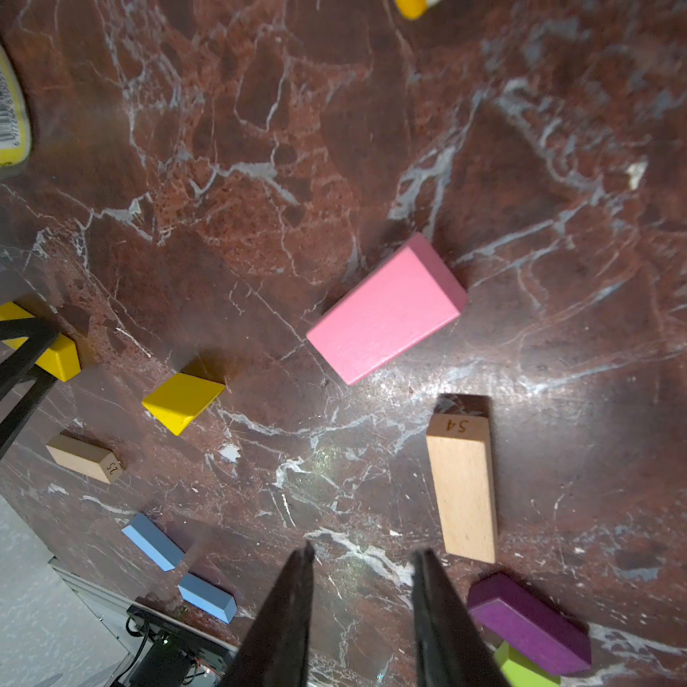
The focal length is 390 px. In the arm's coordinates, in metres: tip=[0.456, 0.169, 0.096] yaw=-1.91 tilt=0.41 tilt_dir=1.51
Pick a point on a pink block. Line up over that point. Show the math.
Pink block: pixel (412, 296)
Going straight down, the gripper lands at: (444, 362)
Offset right in the picture ≈ -0.012 m
Offset up in the picture ≈ 0.034 m
Picture right, in the arm's axes = (cos(yaw), sin(yaw)) = (cos(-1.91), sin(-1.91)) = (-0.333, -0.943)
Picture up, in the arm's axes = (-sin(yaw), cos(yaw)) = (0.943, -0.333)
Move = offset right × picture right + offset up × picture up = -0.012 × (-0.333, -0.943) + 0.034 × (0.943, -0.333) = (0.036, 0.000) m
New position = tip + move = (0.456, 0.169) + (0.036, 0.000) = (0.492, 0.169) m
Distance to move = √(0.036² + 0.000²) = 0.036 m
Lined up before moving (within 0.02 m)? 0.036 ≥ 0.02, so no
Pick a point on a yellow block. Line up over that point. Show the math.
Yellow block: pixel (186, 394)
Going straight down, the gripper lands at: (444, 362)
Offset right in the picture ≈ -0.139 m
Offset up in the picture ≈ -0.049 m
Picture right, in the arm's axes = (cos(yaw), sin(yaw)) = (cos(-1.91), sin(-1.91)) = (-0.333, -0.943)
Picture up, in the arm's axes = (-sin(yaw), cos(yaw)) = (0.943, -0.333)
Move = offset right × picture right + offset up × picture up = -0.139 × (-0.333, -0.943) + (-0.049) × (0.943, -0.333) = (0.000, 0.147) m
New position = tip + move = (0.456, 0.169) + (0.000, 0.147) = (0.456, 0.316) m
Distance to move = √(0.000² + 0.147²) = 0.147 m
Lined up before moving (within 0.02 m)? 0.147 ≥ 0.02, so no
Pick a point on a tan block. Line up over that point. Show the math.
Tan block: pixel (87, 459)
Going straight down, the gripper lands at: (444, 362)
Offset right in the picture ≈ -0.289 m
Offset up in the picture ≈ -0.168 m
Picture right, in the arm's axes = (cos(yaw), sin(yaw)) = (cos(-1.91), sin(-1.91)) = (-0.333, -0.943)
Picture up, in the arm's axes = (-sin(yaw), cos(yaw)) = (0.943, -0.333)
Move = offset right × picture right + offset up × picture up = -0.289 × (-0.333, -0.943) + (-0.168) × (0.943, -0.333) = (-0.062, 0.328) m
New position = tip + move = (0.456, 0.169) + (-0.062, 0.328) = (0.394, 0.497) m
Distance to move = √((-0.062)² + 0.328²) = 0.334 m
Lined up before moving (within 0.02 m)? 0.334 ≥ 0.02, so no
